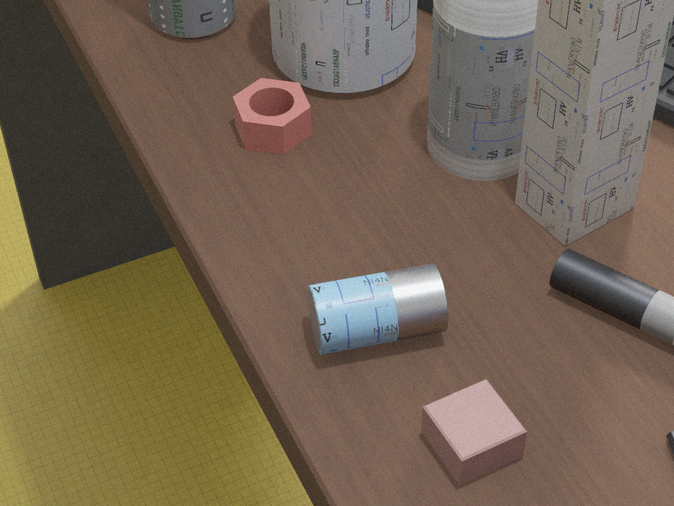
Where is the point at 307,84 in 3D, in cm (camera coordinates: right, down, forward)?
(-1.7, -9.7, 75.8)

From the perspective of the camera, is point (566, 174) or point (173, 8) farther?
point (173, 8)

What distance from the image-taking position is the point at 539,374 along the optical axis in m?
0.618

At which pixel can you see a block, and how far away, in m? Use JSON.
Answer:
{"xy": [473, 431], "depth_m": 0.571}

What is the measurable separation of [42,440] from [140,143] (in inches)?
28.67

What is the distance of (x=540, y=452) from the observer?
587 mm

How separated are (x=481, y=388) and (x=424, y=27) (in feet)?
0.974

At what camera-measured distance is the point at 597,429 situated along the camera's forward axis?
0.595 meters

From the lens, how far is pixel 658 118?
0.741 m

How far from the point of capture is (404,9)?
0.735 meters

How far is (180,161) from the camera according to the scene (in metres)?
0.725

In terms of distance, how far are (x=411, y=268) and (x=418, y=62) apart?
200 millimetres

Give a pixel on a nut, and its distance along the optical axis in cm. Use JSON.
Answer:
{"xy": [283, 113], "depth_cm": 74.9}

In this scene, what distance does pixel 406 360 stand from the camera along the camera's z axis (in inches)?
24.60

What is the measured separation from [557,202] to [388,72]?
0.146 m

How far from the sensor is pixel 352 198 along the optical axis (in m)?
0.703

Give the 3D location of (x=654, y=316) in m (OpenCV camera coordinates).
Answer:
(0.149, 0.030, 0.620)

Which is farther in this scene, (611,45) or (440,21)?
(440,21)

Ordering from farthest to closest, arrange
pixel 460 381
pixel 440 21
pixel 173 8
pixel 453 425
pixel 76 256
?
pixel 76 256 → pixel 173 8 → pixel 440 21 → pixel 460 381 → pixel 453 425
